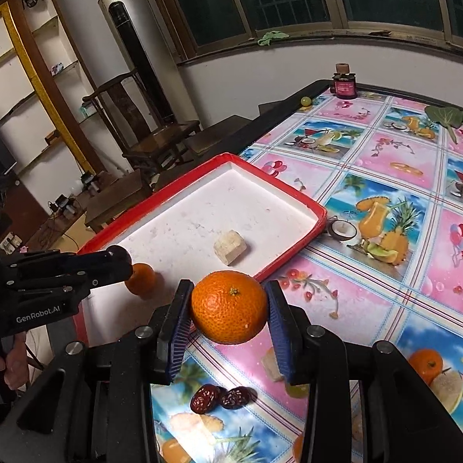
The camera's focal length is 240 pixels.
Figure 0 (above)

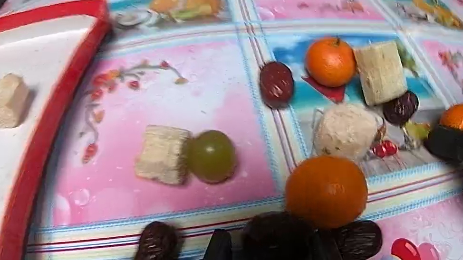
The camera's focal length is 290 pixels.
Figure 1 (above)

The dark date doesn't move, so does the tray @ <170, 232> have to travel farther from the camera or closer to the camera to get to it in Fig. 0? closer
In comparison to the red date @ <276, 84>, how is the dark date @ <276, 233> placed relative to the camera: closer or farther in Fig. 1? closer
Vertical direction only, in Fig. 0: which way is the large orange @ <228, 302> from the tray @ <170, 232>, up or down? down
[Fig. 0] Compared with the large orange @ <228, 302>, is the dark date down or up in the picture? down
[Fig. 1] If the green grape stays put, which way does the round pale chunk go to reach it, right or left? left
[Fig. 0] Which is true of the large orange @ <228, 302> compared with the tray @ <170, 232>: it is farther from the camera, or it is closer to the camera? closer
